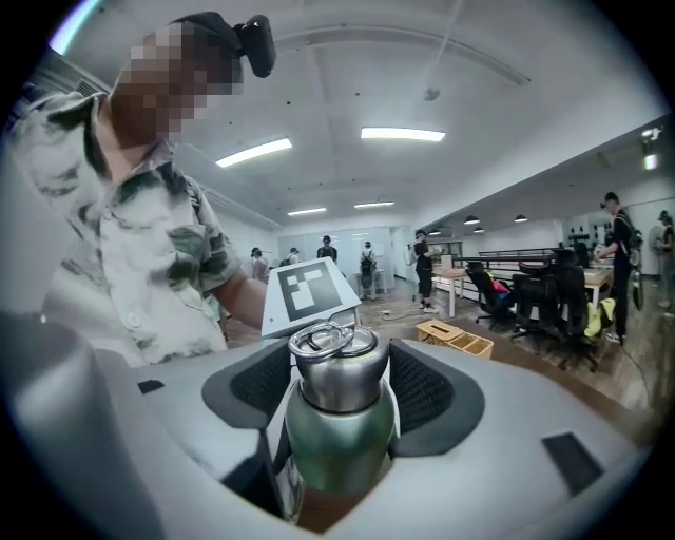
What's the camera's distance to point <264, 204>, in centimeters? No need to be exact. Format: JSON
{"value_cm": 501}
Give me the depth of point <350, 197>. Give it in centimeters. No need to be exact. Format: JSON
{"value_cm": 561}
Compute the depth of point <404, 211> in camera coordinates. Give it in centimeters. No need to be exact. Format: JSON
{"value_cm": 569}
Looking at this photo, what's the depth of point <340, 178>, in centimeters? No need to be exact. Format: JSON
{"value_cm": 446}
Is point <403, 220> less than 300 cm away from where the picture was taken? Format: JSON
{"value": false}
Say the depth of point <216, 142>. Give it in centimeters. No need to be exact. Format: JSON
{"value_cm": 210}
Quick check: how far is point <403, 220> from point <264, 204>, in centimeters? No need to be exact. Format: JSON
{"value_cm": 510}
